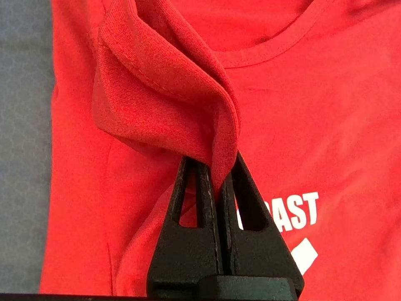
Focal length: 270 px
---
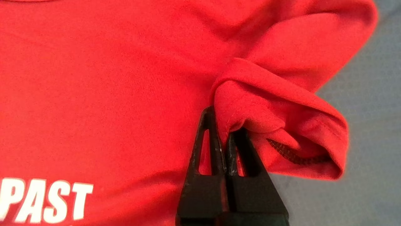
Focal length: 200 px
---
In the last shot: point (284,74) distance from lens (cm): 14.2
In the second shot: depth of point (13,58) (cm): 12.2
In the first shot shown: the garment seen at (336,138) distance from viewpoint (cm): 21.3
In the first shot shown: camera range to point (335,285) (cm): 21.1
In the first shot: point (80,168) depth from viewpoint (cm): 16.5
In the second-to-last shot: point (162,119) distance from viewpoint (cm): 11.9
